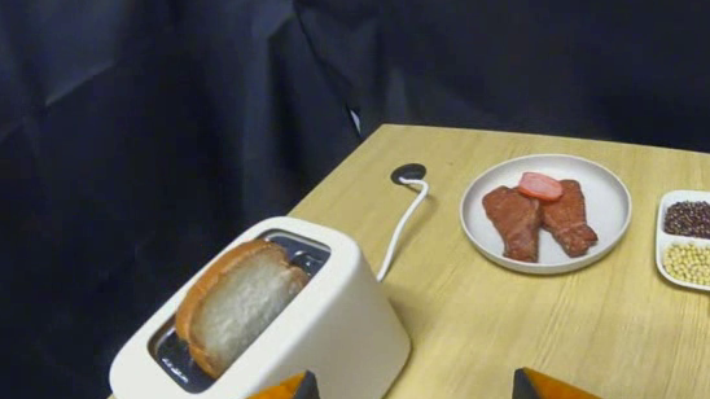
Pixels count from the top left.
Q1. Before I do anything, I need to know how wide the round white plate at pixel (x=608, y=206) is. Tell me briefly.
A1. It measures about 20.8 cm.

Q2. For this photo, is the round white plate at pixel (x=608, y=206) or the toaster closer to the camera? Tell me briefly.
A2. Closer: the toaster

